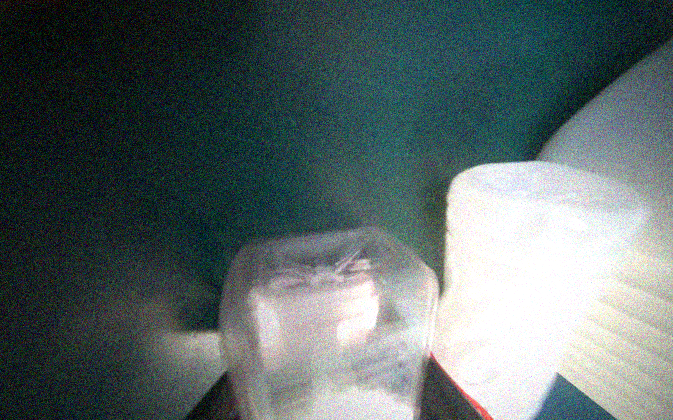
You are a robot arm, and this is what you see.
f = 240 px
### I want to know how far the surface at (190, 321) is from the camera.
about 3.6 inches

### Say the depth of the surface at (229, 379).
about 3.0 inches

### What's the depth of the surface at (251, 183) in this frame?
about 3.4 inches

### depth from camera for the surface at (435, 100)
about 4.2 inches

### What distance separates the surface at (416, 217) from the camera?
about 4.7 inches

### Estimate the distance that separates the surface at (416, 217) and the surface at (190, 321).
about 4.3 inches

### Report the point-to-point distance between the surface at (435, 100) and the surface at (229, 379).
about 5.1 inches

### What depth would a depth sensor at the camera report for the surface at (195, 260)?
about 3.4 inches

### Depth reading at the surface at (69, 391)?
about 3.1 inches

